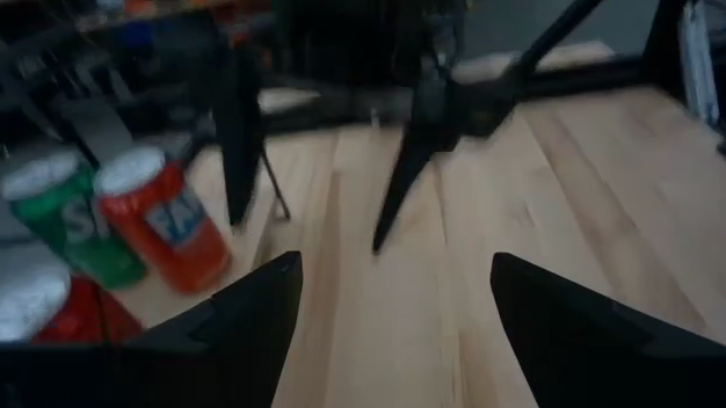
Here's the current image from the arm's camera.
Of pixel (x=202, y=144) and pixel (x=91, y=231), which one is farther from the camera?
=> pixel (x=202, y=144)
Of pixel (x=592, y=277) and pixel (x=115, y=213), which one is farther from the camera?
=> pixel (x=592, y=277)
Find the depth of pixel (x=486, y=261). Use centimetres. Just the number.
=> 36.7
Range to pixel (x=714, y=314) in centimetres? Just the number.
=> 28.8
